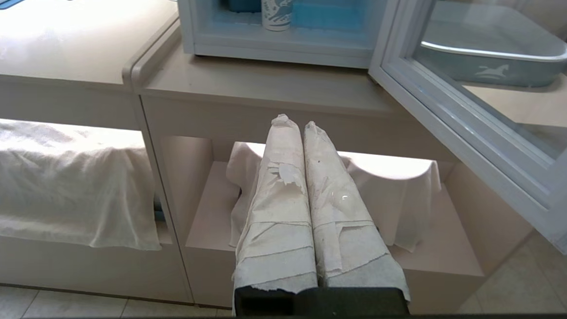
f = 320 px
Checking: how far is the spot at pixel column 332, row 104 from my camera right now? around 52.8 centimeters
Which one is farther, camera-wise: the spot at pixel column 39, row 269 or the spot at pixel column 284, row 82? the spot at pixel column 39, row 269
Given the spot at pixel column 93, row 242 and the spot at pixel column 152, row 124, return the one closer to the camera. the spot at pixel column 152, row 124
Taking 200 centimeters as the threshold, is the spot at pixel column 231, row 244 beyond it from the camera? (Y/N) N
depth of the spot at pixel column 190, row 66 around 58.8 centimeters
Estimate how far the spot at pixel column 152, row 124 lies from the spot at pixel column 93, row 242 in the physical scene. around 48.5 centimeters
